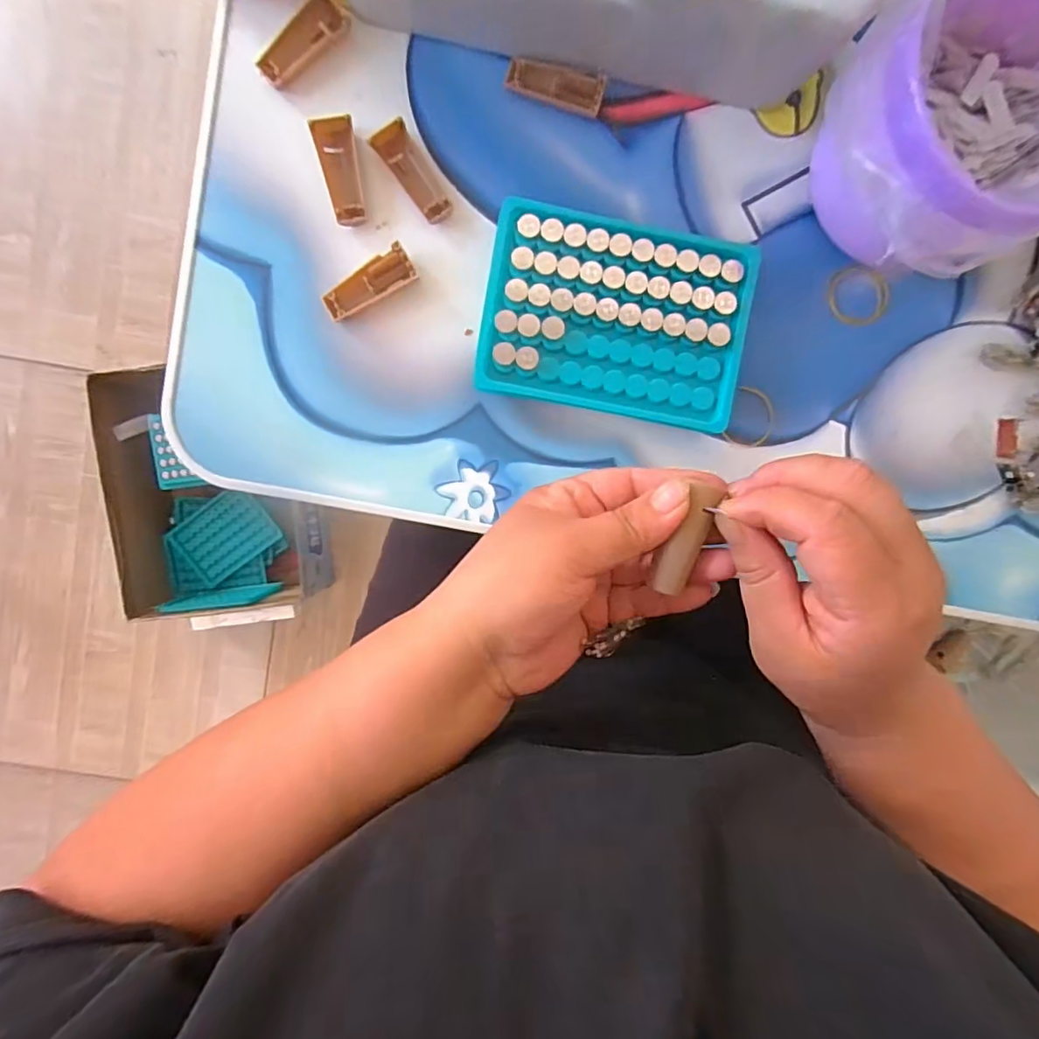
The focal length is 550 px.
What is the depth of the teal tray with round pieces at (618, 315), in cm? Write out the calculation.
Edge pixels: (484, 295), (744, 344)
Real size: about 13.5 cm
Size in the image = sqrt((744 - 484)^2 + (344 - 295)^2) = 265 px
Depth = focal length * real size / size in the image = 550 * 13.5 / 265 = 28.0 cm
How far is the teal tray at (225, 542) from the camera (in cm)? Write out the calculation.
Edge pixels: (164, 543), (286, 543)
Real size: about 16.9 cm
Size in the image = 286 - 164 = 122 px
Depth = focal length * real size / size in the image = 550 * 16.9 / 122 = 76.2 cm
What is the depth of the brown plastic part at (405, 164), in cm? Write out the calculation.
Edge pixels: (383, 126), (444, 219)
Real size: about 5.7 cm
Size in the image = sqrt((444 - 383)^2 + (219 - 126)^2) = 111 px
Depth = focal length * real size / size in the image = 550 * 5.7 / 111 = 28.2 cm
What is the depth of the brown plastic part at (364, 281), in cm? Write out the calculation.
Edge pixels: (327, 310), (410, 259)
Real size: about 5.1 cm
Size in the image = sqrt((410 - 327)^2 + (310 - 259)^2) = 97 px
Depth = focal length * real size / size in the image = 550 * 5.1 / 97 = 28.9 cm
